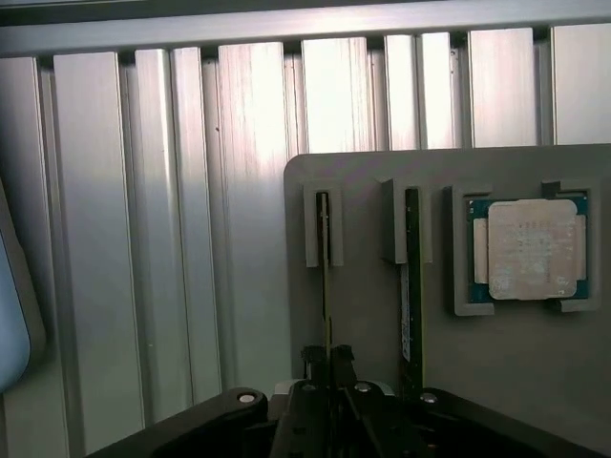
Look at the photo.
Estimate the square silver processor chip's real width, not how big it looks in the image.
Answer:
0.041 meters
